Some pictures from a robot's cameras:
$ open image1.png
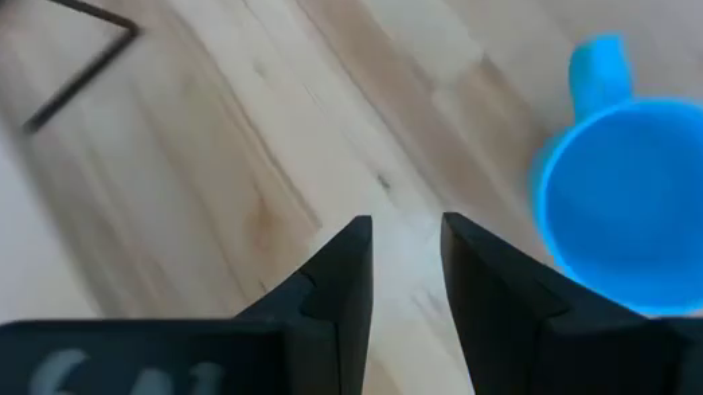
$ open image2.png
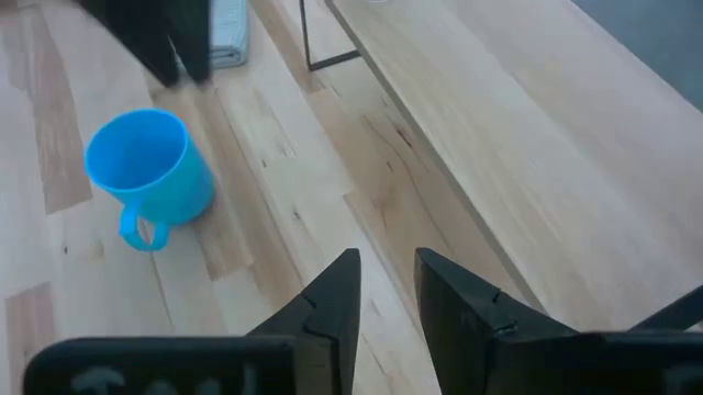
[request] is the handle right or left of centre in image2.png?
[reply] left
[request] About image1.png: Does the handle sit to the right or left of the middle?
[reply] right
